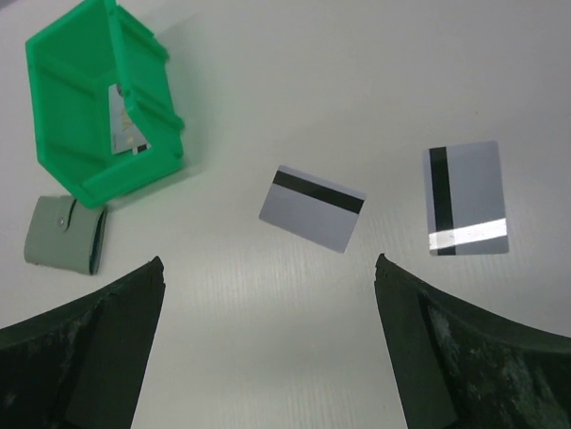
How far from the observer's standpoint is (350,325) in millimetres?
294

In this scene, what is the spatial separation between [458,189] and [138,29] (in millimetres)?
328

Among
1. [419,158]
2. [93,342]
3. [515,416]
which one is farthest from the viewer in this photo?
[419,158]

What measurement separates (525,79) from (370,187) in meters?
0.14

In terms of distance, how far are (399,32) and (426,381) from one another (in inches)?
12.02

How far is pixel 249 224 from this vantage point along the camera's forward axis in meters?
0.34

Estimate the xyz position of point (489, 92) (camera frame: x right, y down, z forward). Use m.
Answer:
(0.157, -0.094, 0.284)

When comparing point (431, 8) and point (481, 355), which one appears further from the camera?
point (431, 8)

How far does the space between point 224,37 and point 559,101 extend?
0.31 m

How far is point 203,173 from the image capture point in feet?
1.21

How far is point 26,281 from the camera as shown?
437 millimetres

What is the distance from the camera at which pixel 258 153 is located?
349mm

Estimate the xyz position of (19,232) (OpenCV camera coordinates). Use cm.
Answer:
(-33.4, 2.2, 45.6)

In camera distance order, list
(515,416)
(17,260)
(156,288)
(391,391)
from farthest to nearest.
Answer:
(17,260) > (391,391) > (156,288) > (515,416)

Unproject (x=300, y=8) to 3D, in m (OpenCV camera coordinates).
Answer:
(0.014, -0.199, 0.358)

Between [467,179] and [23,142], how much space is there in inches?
20.79

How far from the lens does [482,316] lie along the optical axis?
0.09 meters

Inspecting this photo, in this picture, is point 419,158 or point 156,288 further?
point 419,158

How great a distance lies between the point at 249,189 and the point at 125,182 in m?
0.12

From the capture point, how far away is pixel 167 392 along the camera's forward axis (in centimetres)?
34.4

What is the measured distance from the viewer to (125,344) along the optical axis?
111mm

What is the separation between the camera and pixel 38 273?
1.418 ft

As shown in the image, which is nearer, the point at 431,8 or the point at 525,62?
the point at 525,62
